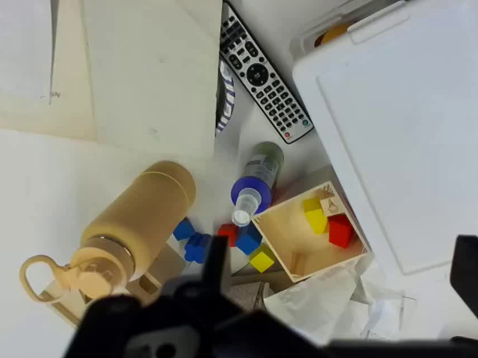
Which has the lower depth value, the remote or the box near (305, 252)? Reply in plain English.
It looks like the remote is nearer.
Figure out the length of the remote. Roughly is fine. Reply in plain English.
Probably 182 mm.
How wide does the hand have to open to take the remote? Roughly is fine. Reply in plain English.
Looks like 47 mm.
